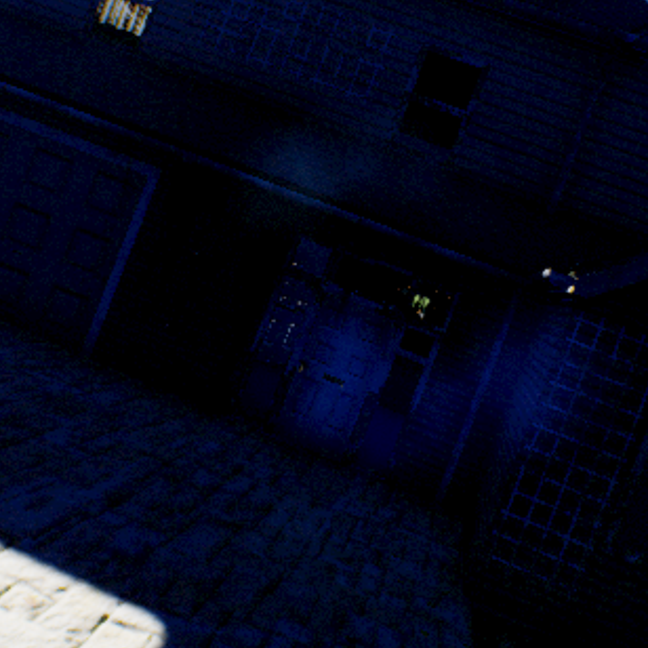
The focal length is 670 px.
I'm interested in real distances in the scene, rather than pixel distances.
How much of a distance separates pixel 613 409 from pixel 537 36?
214 inches

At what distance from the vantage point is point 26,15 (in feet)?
34.5

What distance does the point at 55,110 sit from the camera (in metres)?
8.93

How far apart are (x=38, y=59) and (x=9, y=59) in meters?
0.36

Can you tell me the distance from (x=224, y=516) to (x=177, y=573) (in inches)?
50.2

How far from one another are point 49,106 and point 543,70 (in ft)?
21.8

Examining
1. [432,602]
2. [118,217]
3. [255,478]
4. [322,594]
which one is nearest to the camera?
[322,594]

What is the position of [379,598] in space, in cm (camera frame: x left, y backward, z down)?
(-55, -635, 248)

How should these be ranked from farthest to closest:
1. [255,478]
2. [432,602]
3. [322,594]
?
[255,478]
[432,602]
[322,594]

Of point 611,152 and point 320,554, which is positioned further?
point 611,152

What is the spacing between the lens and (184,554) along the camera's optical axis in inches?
234

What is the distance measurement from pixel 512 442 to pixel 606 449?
1.10 m

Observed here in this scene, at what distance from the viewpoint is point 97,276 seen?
34.4 feet

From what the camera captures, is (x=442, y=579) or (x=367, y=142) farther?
(x=367, y=142)

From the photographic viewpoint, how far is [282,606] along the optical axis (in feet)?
18.6

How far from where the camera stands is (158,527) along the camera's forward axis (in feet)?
20.6

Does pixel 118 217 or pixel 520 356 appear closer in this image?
pixel 520 356

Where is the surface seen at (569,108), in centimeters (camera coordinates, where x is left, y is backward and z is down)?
(-345, -889, -302)

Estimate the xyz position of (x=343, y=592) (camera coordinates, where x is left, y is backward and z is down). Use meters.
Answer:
(-0.22, -6.24, 2.36)

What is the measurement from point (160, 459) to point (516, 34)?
7239 mm

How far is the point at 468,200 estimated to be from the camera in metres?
8.80

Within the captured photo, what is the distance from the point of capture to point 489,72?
9.10 m

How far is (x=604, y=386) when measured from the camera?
6609mm
